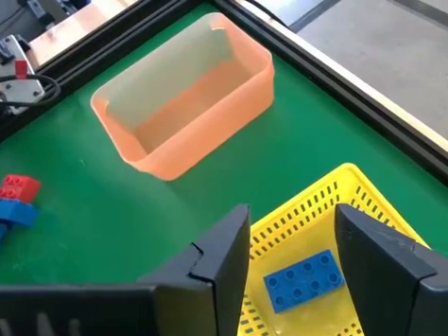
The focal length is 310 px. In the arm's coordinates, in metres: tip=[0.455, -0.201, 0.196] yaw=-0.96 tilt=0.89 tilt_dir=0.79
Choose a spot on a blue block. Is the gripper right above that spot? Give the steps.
Blue block: pixel (302, 278)
Where the gripper would land: (329, 292)
Offset right in the picture: about -0.022 m
Offset up in the picture: about 0.012 m
Picture right, in the arm's axes = (cos(yaw), sin(yaw)) = (cos(-0.96), sin(-0.96)) = (0.574, -0.819)
Picture up, in the arm's axes = (-sin(yaw), cos(yaw)) = (0.819, 0.574)
Move = offset right * picture right + offset up * picture up = -0.022 * (0.574, -0.819) + 0.012 * (0.819, 0.574) = (-0.003, 0.025) m
Goal = tip + move = (0.455, -0.201) + (-0.003, 0.025) = (0.452, -0.176) m
Length of the move = sqrt((-0.003)^2 + 0.025^2) = 0.025 m
Lined up (within 0.02 m)? 0.025 >= 0.02, so no
